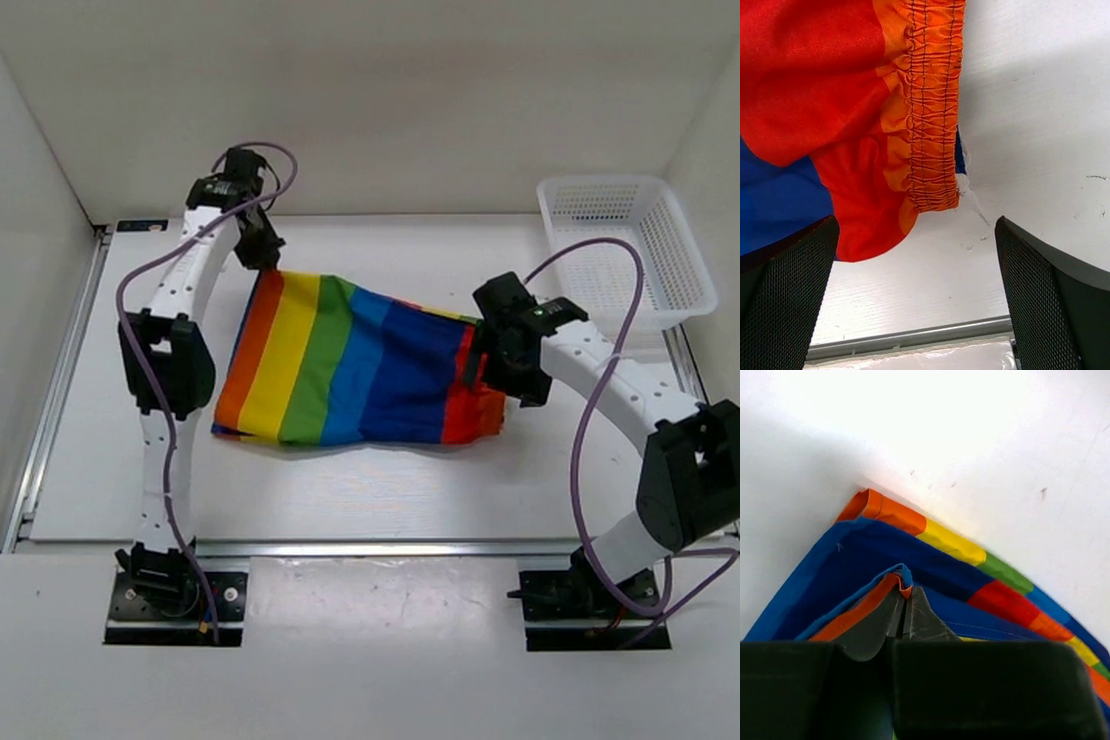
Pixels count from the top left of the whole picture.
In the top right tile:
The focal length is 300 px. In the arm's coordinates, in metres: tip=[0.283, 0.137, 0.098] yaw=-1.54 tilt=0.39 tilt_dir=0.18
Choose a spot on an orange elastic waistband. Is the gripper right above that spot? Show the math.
Orange elastic waistband: at (927, 101)
Spot straight below the gripper: (923, 180)
Gap right in the image ≈ 0.003 m
Gap up in the image ≈ 0.049 m
Image right, in the arm's axes = (cos(yaw), sin(yaw)) = (cos(-1.54), sin(-1.54)) = (0.031, -1.000)
Image up, in the arm's axes = (-sin(yaw), cos(yaw)) = (1.000, 0.031)
Move = gap right * image right + gap up * image up = 0.003 * (0.031, -1.000) + 0.049 * (1.000, 0.031) = (0.049, -0.001) m
New position = tip + move = (0.283, 0.137) + (0.049, -0.001) = (0.332, 0.136) m
Distance to move = sqrt(0.049^2 + (-0.001)^2) = 0.049 m
Lined up (within 0.02 m)? 0.049 >= 0.02, so no
